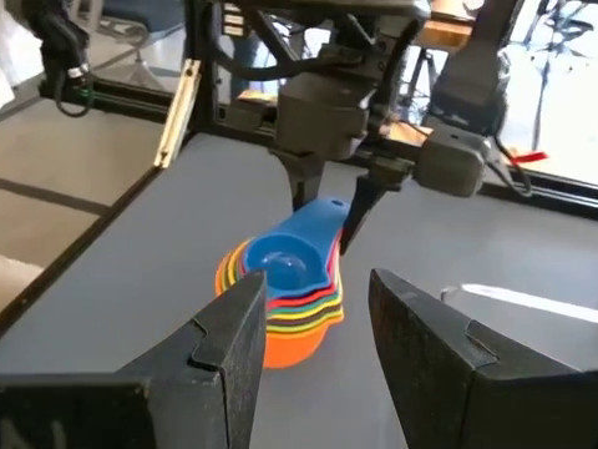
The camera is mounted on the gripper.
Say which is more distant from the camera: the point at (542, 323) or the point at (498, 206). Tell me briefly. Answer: Farther: the point at (498, 206)
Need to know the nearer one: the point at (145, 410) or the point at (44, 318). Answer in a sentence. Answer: The point at (145, 410) is closest.
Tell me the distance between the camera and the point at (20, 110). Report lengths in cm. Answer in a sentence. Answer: Its depth is about 233.9 centimeters.
